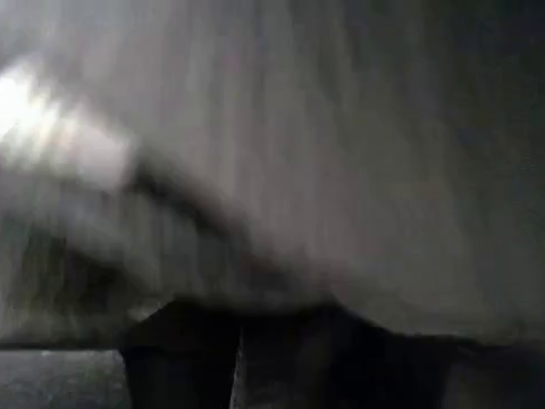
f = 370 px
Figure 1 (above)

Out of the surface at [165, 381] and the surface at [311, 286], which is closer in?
the surface at [165, 381]
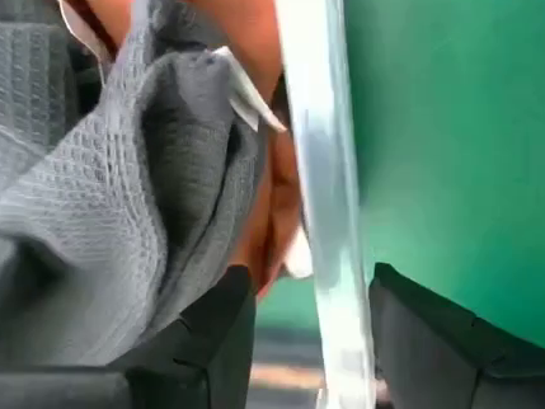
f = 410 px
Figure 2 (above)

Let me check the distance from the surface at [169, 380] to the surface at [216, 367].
1.9 cm
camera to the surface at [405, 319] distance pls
8.0 cm
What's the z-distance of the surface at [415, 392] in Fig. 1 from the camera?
7.0 cm
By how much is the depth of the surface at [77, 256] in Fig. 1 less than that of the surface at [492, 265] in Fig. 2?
9.2 cm
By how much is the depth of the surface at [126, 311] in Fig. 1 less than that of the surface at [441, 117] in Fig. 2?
7.9 cm
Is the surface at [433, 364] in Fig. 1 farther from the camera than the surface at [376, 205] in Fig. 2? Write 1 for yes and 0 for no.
0
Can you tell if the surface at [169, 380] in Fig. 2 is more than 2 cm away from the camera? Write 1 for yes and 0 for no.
1
